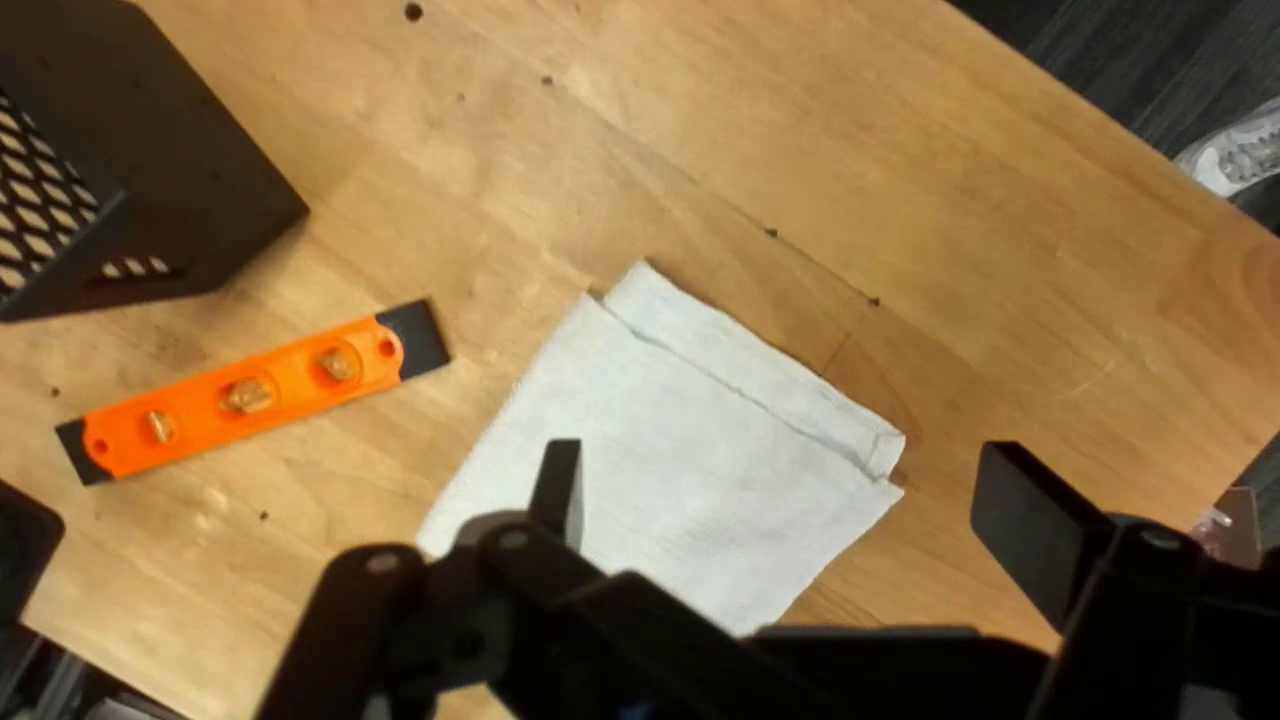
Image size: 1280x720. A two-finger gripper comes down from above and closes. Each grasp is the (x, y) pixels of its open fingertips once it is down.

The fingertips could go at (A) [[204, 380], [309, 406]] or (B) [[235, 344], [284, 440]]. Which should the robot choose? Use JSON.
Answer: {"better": "B", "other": "too_narrow"}

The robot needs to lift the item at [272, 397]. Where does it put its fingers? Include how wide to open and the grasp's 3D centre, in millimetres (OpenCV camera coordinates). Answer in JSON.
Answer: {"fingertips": [[234, 343], [278, 442]], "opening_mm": 61, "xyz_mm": [-220, 17, 419]}

